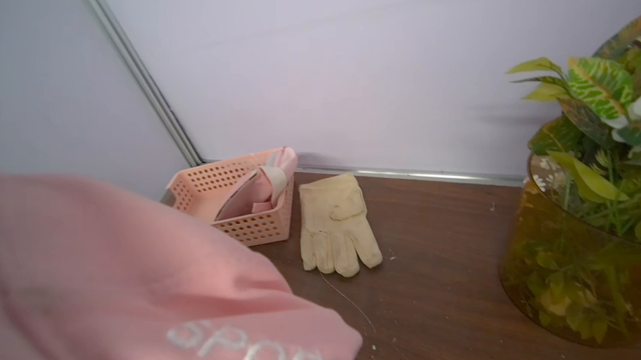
For this image, determine the depth of the cream glove. (in cm) Number only.
=> 48.1
The cream glove: how wide (cm)? Number only.
=> 13.0
Guess how far the potted plant is from the lens. (in cm) Number only.
=> 21.1
I want to know how far the pink basket is from the camera. (in cm) Number only.
=> 65.7
